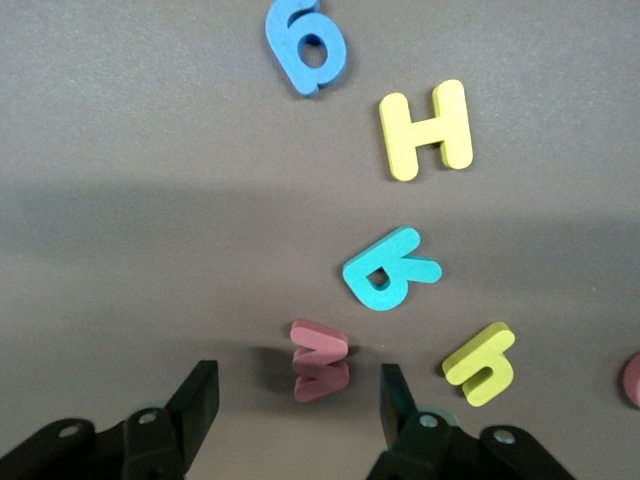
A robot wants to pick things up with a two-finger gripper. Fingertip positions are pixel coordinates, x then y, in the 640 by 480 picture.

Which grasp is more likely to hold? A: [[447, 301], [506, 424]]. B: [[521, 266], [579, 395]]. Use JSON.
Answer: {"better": "A", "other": "misses"}

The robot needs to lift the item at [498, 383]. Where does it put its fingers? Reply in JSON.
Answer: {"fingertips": [[451, 325], [517, 394]]}

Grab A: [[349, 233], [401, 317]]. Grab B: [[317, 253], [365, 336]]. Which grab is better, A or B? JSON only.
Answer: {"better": "A", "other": "slips"}

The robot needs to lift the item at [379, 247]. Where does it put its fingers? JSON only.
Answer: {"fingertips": [[357, 220], [420, 313]]}

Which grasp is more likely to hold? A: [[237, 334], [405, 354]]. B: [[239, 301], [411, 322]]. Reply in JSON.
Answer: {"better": "A", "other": "slips"}

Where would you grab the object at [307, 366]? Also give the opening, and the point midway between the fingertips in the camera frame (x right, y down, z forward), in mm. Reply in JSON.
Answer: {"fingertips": [[261, 344], [379, 359]], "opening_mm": 52, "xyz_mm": [-1, 47, 170]}

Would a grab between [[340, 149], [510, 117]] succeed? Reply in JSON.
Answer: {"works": true}

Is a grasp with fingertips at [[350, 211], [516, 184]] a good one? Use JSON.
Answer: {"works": false, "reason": "misses"}

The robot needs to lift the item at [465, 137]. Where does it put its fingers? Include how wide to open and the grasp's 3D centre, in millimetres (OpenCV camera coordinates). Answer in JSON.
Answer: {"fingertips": [[355, 150], [493, 114]], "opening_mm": 53, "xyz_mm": [38, -42, 147]}

